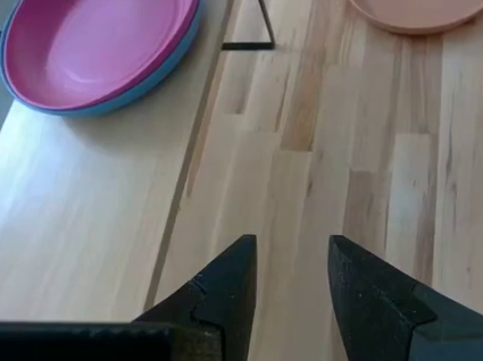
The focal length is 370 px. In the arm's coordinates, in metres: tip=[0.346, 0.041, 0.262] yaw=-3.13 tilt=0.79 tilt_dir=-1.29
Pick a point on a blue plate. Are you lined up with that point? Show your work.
Blue plate: pixel (146, 84)
Going straight down, the gripper lands at: (348, 317)
Gap right in the picture: about -0.129 m
Gap up in the picture: about 0.162 m
Picture right, in the arm's axes = (cos(yaw), sin(yaw)) = (cos(-3.13), sin(-3.13)) = (-1.000, -0.012)
Picture up, in the arm's axes = (-sin(yaw), cos(yaw)) = (0.012, -1.000)
Move = gap right * picture right + gap up * picture up = -0.129 * (-1.000, -0.012) + 0.162 * (0.012, -1.000) = (0.131, -0.160) m
New position = tip + move = (0.346, 0.041) + (0.131, -0.160) = (0.477, -0.119) m
Distance to move = sqrt(0.131^2 + (-0.160)^2) = 0.207 m
Lined up (within 0.02 m)? 0.207 >= 0.02, so no
